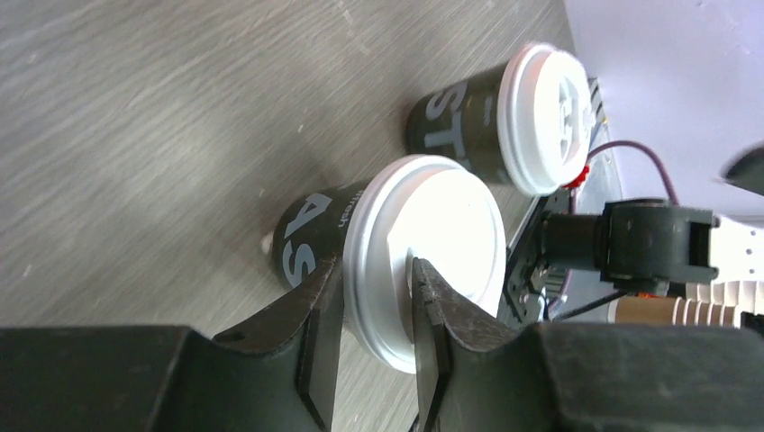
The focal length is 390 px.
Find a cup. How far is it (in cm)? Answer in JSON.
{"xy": [507, 121], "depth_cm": 21.8}
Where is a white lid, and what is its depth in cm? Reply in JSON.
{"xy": [425, 215], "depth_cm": 14.2}
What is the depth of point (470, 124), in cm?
23.5
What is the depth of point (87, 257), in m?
0.155
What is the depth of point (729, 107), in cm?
52.1
